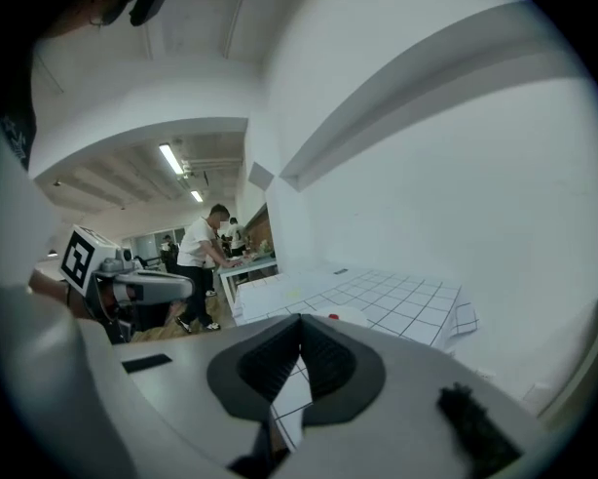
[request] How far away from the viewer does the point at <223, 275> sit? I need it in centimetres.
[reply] 134.0 cm, roughly.
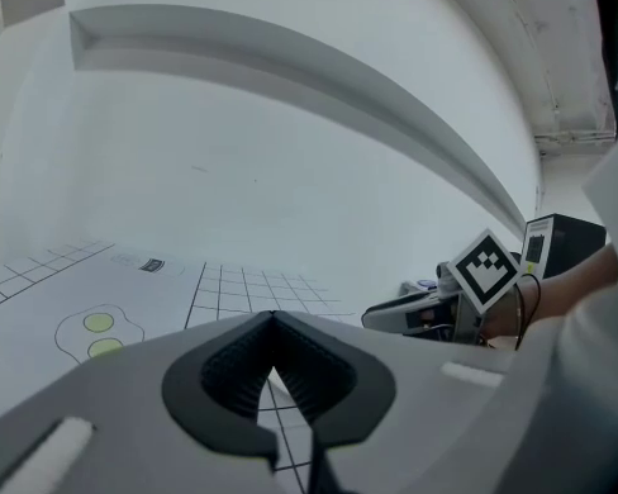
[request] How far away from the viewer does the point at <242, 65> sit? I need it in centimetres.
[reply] 42.4 cm, roughly.
